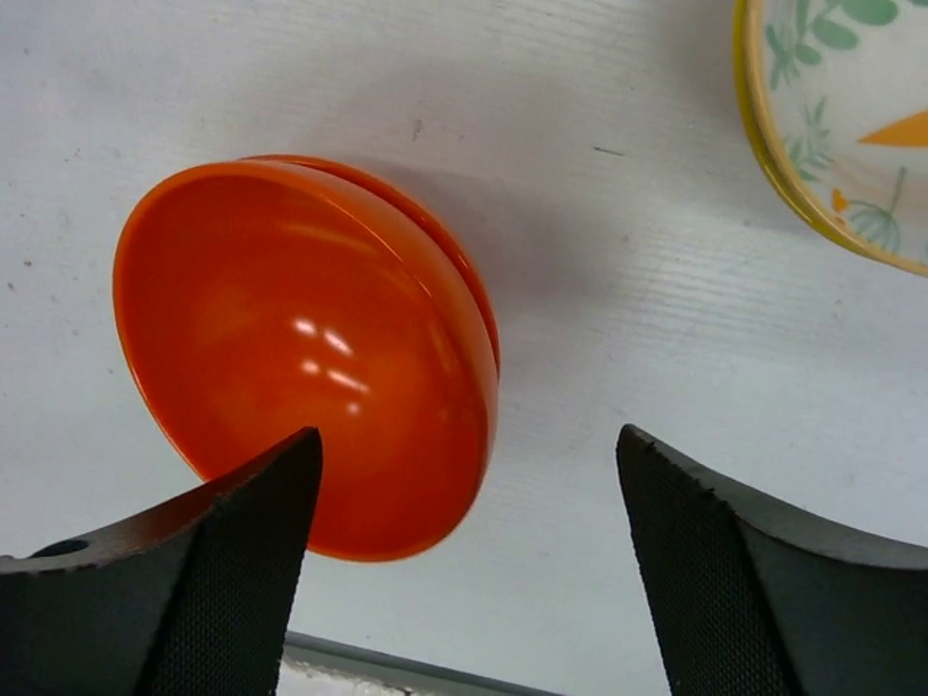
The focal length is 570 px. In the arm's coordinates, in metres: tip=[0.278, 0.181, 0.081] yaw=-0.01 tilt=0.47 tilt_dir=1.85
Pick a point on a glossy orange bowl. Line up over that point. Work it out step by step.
Glossy orange bowl: at (292, 296)
Going straight down, the gripper lands at: (470, 425)
Error right in the image ≈ -0.055 m
Error up in the image ≈ 0.025 m
Image right, in the arm's axes = (cos(yaw), sin(yaw)) = (cos(-0.01), sin(-0.01)) = (1.000, -0.010)
Image up, in the arm's axes = (-sin(yaw), cos(yaw)) = (0.010, 1.000)
Move = error right × image right + error up × image up = -0.055 × (1.000, -0.010) + 0.025 × (0.010, 1.000) = (-0.055, 0.026) m
Goal = tip + move = (0.278, 0.181) + (-0.055, 0.026) = (0.223, 0.207) m
Distance to move = √((-0.055)² + 0.026²) = 0.061 m
Lined up before the move (within 0.02 m)? 0.061 ≥ 0.02, so no
